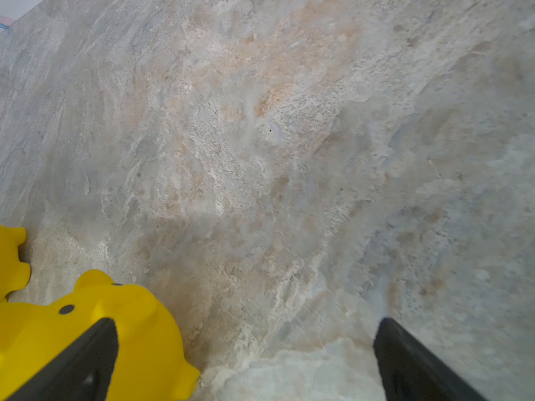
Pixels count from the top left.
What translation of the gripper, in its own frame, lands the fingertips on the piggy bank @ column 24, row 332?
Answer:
117 millimeters to the left, 41 millimeters down, 28 millimeters forward
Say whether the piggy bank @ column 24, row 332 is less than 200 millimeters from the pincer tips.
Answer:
Yes
